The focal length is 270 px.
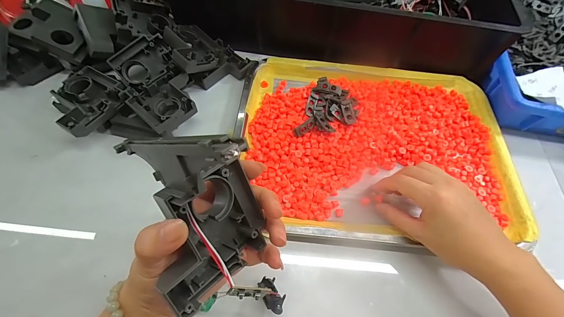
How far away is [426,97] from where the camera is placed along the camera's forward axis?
388 mm

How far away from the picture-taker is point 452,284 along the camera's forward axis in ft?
0.909

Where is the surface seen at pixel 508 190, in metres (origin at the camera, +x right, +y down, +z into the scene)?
(0.272, 0.039, 0.320)

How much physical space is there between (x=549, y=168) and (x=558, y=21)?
27.1 cm

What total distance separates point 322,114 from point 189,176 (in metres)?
0.240

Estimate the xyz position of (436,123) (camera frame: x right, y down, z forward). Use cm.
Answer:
(21.4, -4.9, 36.8)

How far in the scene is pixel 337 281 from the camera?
0.917 ft

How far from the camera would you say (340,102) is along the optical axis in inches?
13.96

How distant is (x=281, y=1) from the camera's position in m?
0.399

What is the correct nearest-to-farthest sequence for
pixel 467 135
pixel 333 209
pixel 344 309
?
1. pixel 344 309
2. pixel 333 209
3. pixel 467 135

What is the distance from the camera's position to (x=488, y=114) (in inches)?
14.73

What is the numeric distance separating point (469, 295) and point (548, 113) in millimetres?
255

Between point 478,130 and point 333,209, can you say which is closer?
point 333,209

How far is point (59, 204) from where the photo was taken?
0.365 metres

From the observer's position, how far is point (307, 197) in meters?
0.308

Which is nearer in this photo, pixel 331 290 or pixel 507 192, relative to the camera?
pixel 331 290

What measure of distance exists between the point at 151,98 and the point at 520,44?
56.2 cm

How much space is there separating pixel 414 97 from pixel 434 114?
3.8cm

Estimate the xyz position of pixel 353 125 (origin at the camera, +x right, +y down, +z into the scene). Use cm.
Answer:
(9.5, -4.4, 35.5)

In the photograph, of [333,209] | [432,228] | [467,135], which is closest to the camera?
[432,228]

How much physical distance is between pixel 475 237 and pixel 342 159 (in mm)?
152

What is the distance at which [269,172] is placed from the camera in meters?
0.324

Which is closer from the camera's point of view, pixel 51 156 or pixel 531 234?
pixel 531 234
